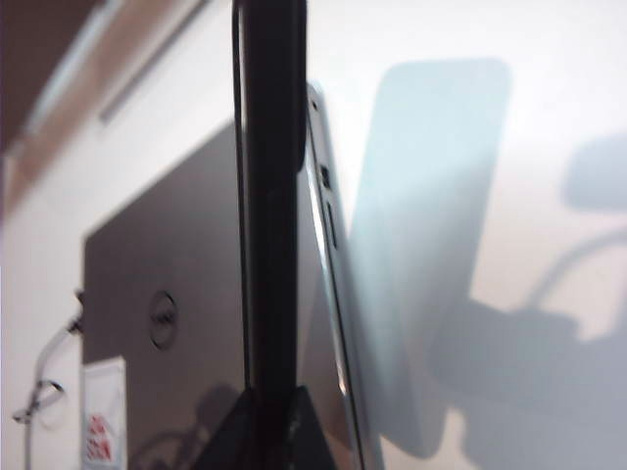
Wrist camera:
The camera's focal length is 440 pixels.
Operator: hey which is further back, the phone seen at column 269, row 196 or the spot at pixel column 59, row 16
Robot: spot at pixel column 59, row 16
